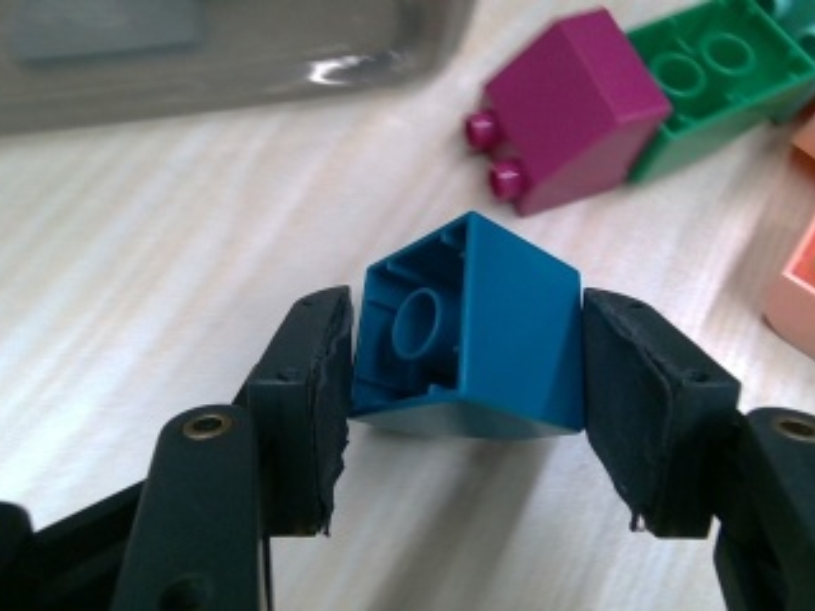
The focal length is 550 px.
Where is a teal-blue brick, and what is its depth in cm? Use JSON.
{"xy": [480, 332], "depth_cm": 8.4}
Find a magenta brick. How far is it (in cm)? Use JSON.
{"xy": [574, 108], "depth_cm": 12.3}
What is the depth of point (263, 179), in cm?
14.3
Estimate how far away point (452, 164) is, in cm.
14.8
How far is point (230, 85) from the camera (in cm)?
14.9
